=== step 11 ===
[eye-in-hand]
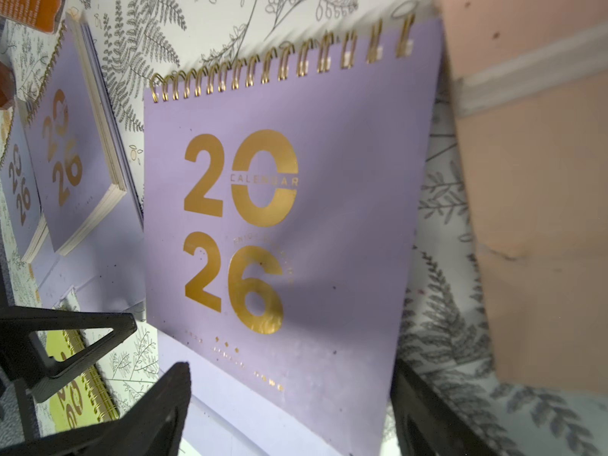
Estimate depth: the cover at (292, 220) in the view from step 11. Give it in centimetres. 10.9 cm
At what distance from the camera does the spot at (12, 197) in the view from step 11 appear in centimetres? 31.9 cm
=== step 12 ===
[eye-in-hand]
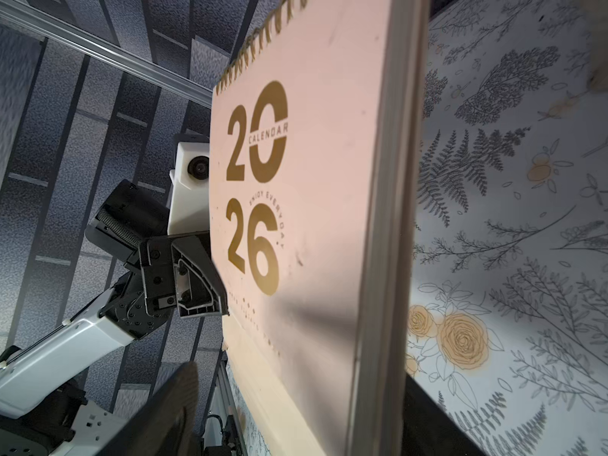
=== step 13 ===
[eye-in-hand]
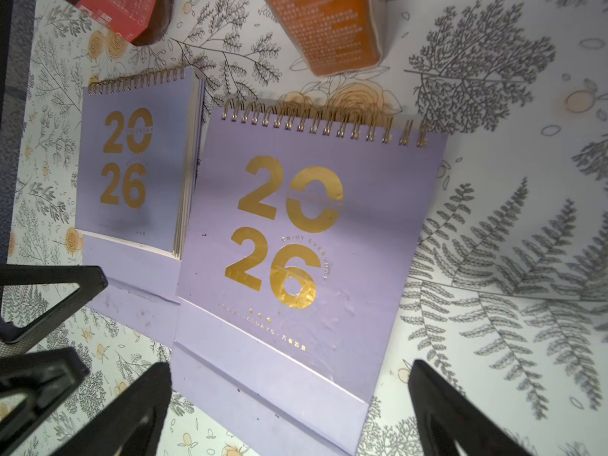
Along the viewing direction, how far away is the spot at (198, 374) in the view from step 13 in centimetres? 20.1 cm
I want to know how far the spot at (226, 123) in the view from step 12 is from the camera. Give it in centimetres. 14.8 cm
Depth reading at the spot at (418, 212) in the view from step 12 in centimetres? 27.9 cm
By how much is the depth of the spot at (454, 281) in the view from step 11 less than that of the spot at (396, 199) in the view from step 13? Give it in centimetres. 5.9 cm
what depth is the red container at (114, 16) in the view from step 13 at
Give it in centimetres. 19.3 cm
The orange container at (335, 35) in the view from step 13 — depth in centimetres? 12.9 cm
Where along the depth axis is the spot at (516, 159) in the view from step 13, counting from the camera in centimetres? 12.9 cm
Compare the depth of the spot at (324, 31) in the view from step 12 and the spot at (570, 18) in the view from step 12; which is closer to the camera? The spot at (324, 31) in the view from step 12
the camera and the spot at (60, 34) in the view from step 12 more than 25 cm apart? Yes
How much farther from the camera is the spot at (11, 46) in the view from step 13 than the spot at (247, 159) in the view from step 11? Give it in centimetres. 23.4 cm
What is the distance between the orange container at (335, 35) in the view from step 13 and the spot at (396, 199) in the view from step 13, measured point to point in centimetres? 8.5 cm
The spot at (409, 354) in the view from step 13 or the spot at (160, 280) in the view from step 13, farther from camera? The spot at (160, 280) in the view from step 13
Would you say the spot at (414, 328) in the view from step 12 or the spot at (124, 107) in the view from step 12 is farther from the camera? The spot at (124, 107) in the view from step 12
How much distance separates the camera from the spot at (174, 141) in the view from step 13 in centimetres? 19.6 cm
